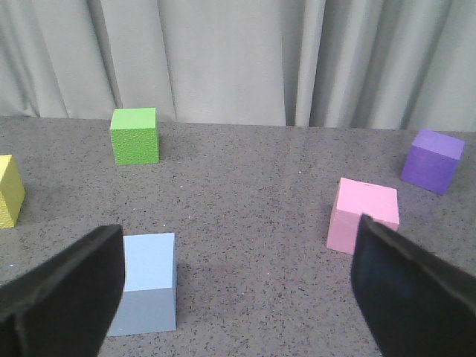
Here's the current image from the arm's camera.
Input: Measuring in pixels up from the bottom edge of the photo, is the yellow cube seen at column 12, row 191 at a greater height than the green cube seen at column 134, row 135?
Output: no
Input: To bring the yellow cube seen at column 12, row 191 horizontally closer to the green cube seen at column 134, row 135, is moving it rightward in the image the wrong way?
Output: no
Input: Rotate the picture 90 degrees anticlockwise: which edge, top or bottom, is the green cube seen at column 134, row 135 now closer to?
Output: bottom
